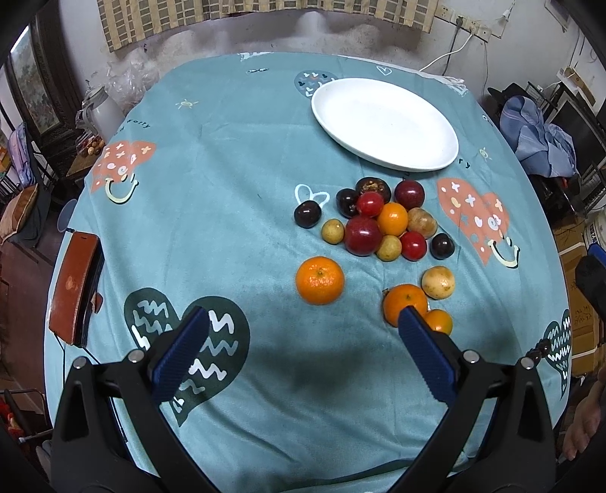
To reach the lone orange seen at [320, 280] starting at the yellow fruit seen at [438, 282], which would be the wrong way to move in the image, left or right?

right

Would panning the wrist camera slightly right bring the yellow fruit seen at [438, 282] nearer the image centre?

yes

